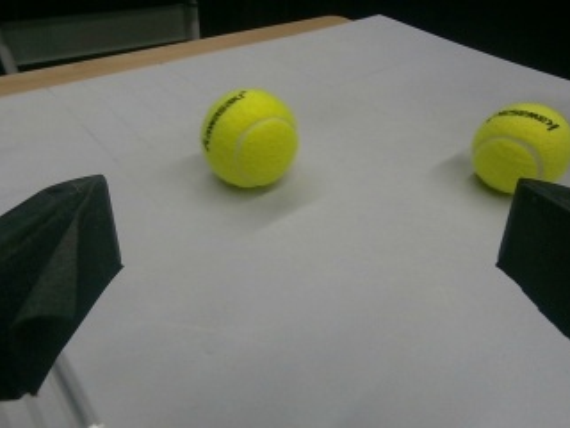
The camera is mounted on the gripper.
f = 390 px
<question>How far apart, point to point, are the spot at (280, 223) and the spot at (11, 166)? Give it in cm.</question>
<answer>Somewhere around 20.0 centimetres.</answer>
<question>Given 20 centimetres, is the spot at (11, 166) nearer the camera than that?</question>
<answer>No</answer>
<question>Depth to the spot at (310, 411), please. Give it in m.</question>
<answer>The depth is 0.167 metres.</answer>
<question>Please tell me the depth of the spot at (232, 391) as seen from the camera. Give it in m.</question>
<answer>It's roughly 0.171 metres from the lens.</answer>
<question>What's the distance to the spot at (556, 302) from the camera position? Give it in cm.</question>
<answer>7.4 centimetres, roughly.</answer>
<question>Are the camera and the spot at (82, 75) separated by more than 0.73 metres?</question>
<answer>No</answer>
